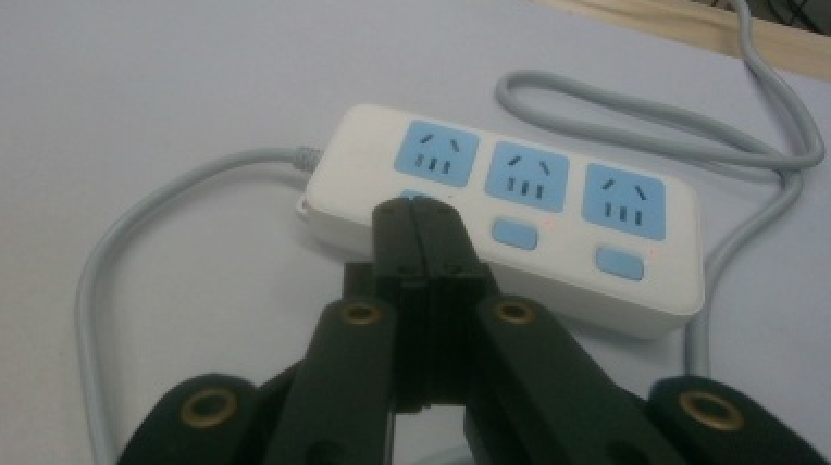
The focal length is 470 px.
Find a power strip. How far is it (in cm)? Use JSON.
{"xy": [581, 222], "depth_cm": 19.8}
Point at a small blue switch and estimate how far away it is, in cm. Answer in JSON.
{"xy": [618, 264], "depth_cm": 18.7}
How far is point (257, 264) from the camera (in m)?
0.220
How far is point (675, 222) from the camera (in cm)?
19.8
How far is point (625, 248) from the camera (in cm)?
19.1
